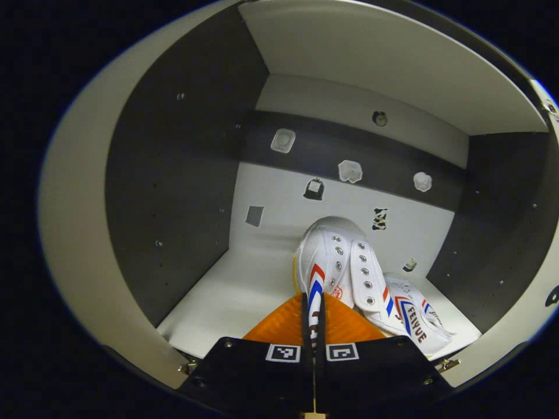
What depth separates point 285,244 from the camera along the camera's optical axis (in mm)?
355

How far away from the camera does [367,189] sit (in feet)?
0.992

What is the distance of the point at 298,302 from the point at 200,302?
0.173 metres

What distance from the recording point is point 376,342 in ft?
0.178

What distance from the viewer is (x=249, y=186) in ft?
1.098

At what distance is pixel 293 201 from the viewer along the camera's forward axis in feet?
1.080

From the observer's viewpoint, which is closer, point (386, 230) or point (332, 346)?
point (332, 346)

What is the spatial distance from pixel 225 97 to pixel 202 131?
65 mm

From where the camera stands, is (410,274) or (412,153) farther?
(410,274)

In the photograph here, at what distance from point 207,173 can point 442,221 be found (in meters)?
0.461

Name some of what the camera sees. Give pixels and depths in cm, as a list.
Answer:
- white shoe [329, 256]: 15.7 cm
- shelf [219, 297]: 23.4 cm

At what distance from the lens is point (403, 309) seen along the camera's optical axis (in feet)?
0.553

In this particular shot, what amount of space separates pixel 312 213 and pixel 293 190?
0.193 feet

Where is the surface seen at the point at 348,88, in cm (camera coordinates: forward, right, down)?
(25.6, 11.4, -25.7)

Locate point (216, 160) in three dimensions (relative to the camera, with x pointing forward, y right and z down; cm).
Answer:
(24.2, -9.0, -7.6)

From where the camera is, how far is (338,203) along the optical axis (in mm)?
318

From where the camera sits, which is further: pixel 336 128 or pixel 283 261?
pixel 283 261

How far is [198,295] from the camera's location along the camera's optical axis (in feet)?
0.737
